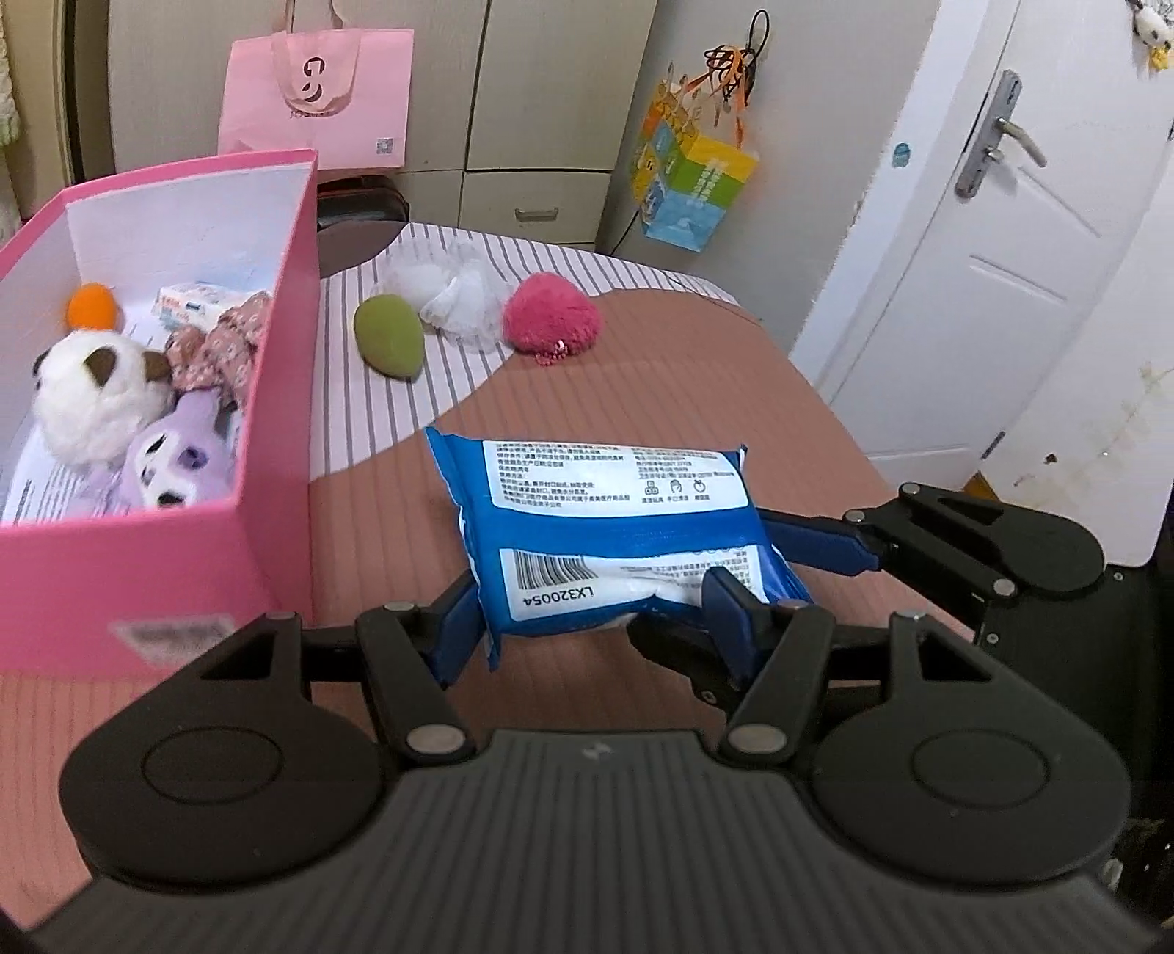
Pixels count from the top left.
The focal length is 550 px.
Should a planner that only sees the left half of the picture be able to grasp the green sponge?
Yes
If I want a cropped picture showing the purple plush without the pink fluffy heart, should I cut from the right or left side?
Right
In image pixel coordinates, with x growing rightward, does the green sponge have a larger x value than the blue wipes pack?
No
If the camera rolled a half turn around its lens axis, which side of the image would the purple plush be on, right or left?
Right
